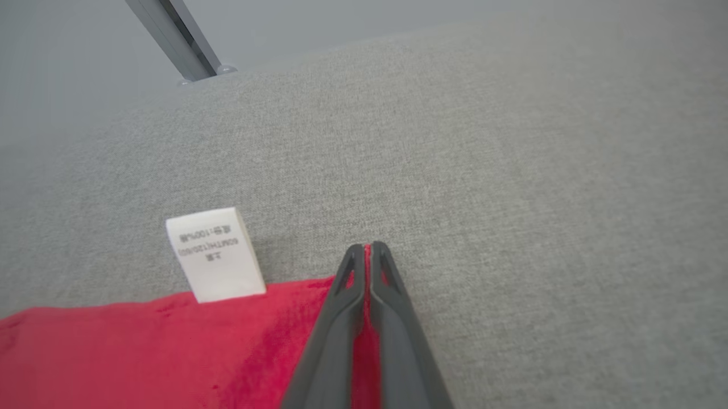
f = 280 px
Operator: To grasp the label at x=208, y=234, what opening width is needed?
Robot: 2.4 centimetres.
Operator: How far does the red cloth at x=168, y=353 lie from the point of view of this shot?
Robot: 9.5 centimetres.
